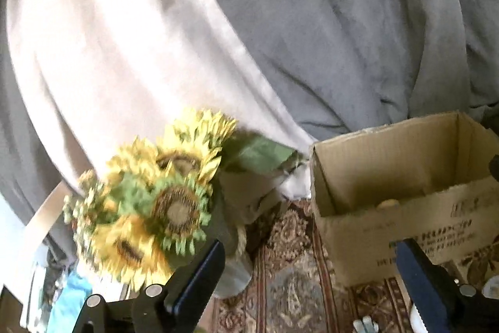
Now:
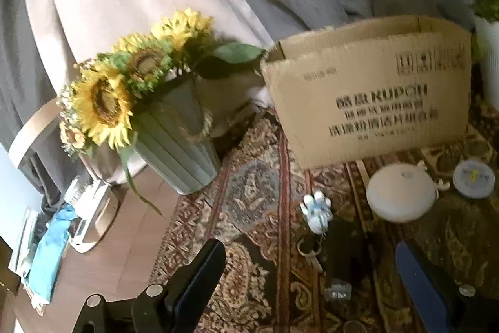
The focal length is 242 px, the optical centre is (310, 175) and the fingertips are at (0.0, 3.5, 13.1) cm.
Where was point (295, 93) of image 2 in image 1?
[351, 240]
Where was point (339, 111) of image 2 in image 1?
[390, 249]
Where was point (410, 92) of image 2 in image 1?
[457, 227]
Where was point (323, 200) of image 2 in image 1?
[372, 326]
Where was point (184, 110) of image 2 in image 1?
[218, 236]
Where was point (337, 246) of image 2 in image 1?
out of view
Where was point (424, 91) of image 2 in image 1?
[468, 224]
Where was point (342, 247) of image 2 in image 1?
out of view
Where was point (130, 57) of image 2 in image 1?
[154, 200]
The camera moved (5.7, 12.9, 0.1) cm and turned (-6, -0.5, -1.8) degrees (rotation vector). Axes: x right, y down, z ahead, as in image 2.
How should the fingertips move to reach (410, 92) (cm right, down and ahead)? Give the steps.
Same point in image 1: (457, 227)
Lens distortion: too large to triangulate
Estimated depth: about 23.5 cm
Right of the camera: about 10.8 cm
Down from the camera: about -9.0 cm
Offset = (right, down, depth) - fingertips = (10.8, -9.0, 23.5) - (0.0, 3.5, 13.1) = (10.8, -12.5, 10.4) cm
Would the fingertips close on that exact spot? no
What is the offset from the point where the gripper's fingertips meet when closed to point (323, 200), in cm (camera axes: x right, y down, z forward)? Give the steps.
Same point in image 1: (372, 326)
Lens distortion: too large to triangulate
Estimated depth: about 25.8 cm
Right of the camera = (x - centre x) * depth / focal length = (323 - 310) * 25.8 / 242 = 1.4 cm
Down from the camera = (y - centre y) * depth / focal length = (200 - 175) * 25.8 / 242 = 2.7 cm
Offset = (right, down, depth) - fingertips = (1.4, 2.7, 25.8) - (0.0, 3.5, 13.1) = (1.4, -0.8, 12.7) cm
Would the fingertips close on that exact spot? no
